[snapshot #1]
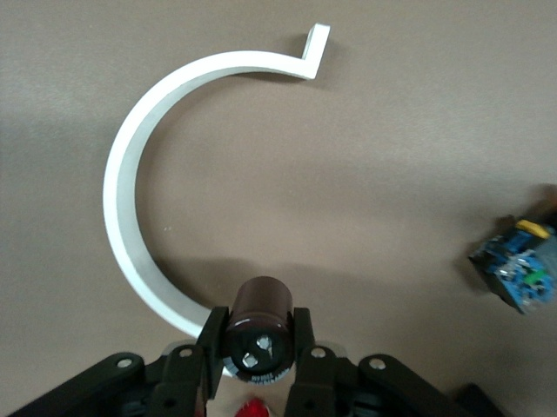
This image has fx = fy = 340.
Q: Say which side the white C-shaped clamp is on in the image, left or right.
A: left
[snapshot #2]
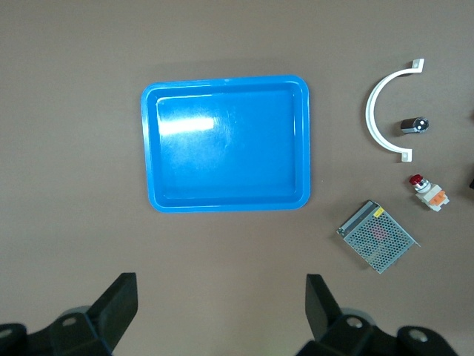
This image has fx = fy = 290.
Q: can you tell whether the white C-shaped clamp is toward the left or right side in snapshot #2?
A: right
